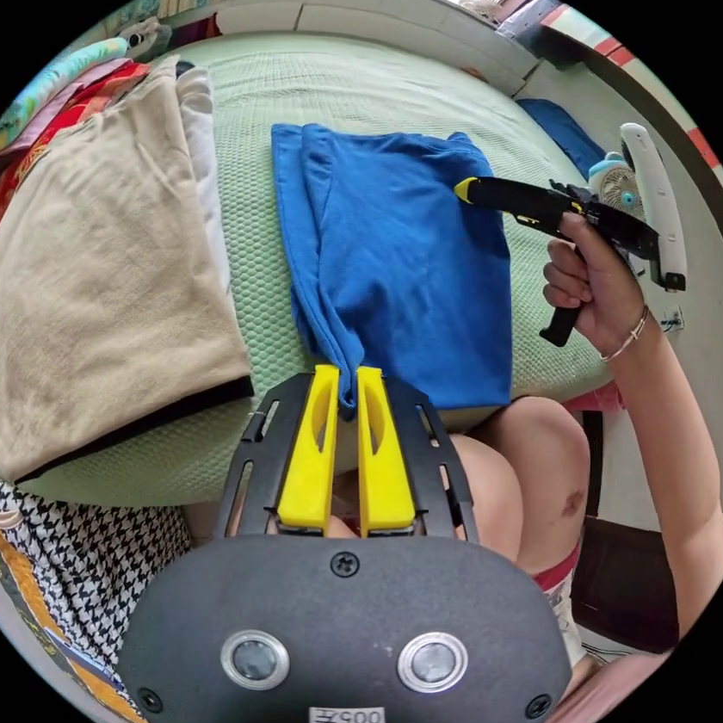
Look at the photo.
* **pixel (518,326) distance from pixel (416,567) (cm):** 33.9
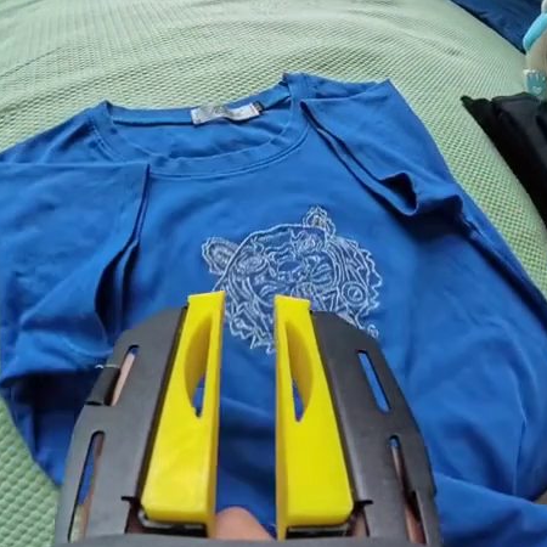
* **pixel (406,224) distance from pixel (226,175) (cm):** 18.6
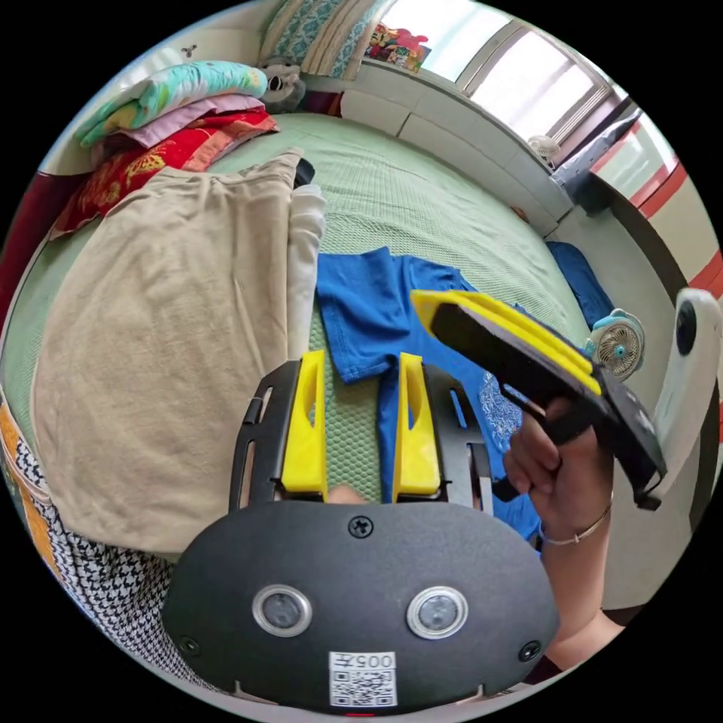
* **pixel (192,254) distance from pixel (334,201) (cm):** 34.0
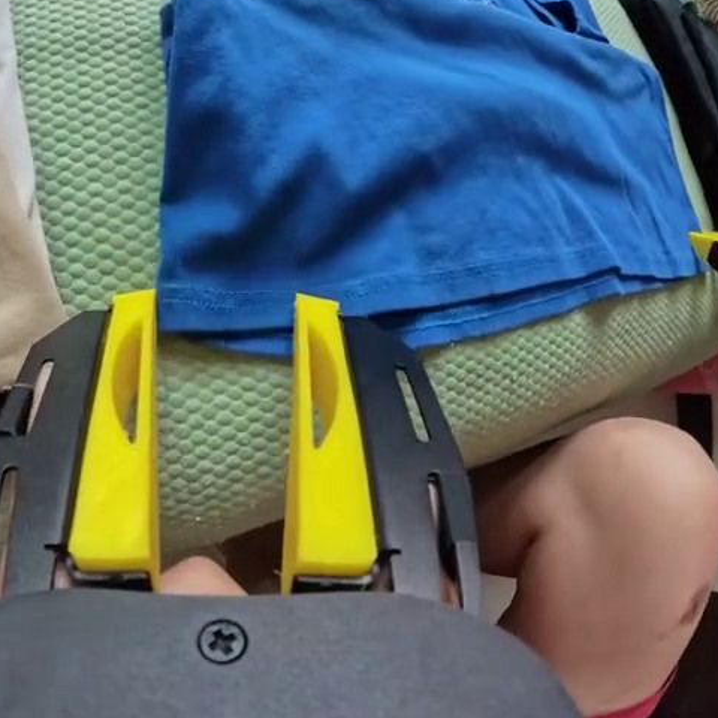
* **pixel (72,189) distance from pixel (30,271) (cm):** 6.8
